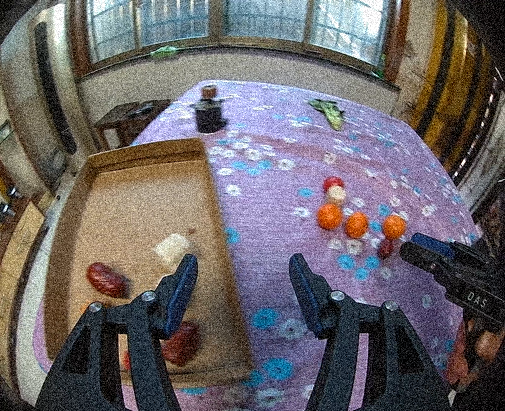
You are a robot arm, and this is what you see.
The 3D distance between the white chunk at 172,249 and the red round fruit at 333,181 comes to 23 cm.
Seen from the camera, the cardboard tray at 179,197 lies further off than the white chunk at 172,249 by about 8 cm.
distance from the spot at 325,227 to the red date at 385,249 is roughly 9 cm
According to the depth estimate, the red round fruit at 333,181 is 26 cm from the camera.
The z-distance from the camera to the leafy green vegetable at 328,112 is 44 cm.
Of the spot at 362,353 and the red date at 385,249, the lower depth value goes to the spot at 362,353.
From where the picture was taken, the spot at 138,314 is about 6 cm away.
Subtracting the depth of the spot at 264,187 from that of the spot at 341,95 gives 82 cm.
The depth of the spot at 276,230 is 23 cm.
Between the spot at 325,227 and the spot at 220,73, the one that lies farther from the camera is the spot at 220,73.
